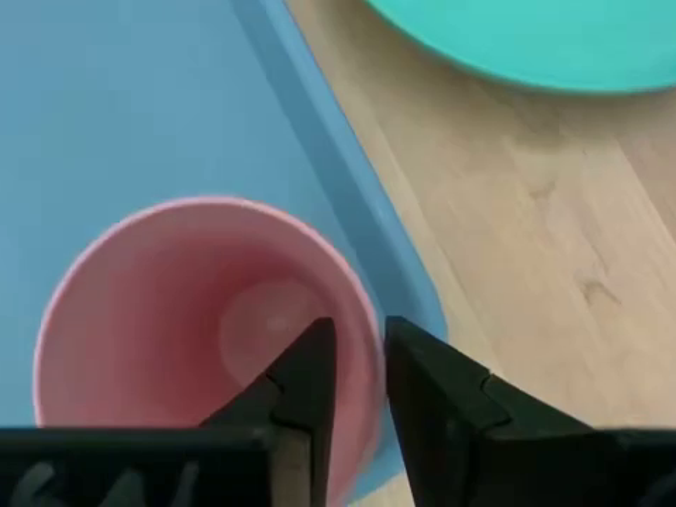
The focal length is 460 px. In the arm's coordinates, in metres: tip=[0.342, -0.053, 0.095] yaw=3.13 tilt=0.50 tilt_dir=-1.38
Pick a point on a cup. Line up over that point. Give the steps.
Cup: pixel (186, 324)
Going straight down, the gripper lands at: (360, 324)
Error right in the picture ≈ -0.060 m
Error up in the picture ≈ 0.000 m
Picture right, in the arm's axes = (cos(yaw), sin(yaw)) = (cos(3.13), sin(3.13)) = (-1.000, 0.012)
Picture up, in the arm's axes = (-sin(yaw), cos(yaw)) = (-0.012, -1.000)
Move = error right × picture right + error up × picture up = -0.060 × (-1.000, 0.012) + 0.000 × (-0.012, -1.000) = (0.060, -0.001) m
Target = tip + move = (0.342, -0.053) + (0.060, -0.001) = (0.402, -0.054) m
Length of the move = √(0.060² + (-0.001)²) = 0.060 m
Lined up already (within 0.02 m)? 0.060 ≥ 0.02, so no
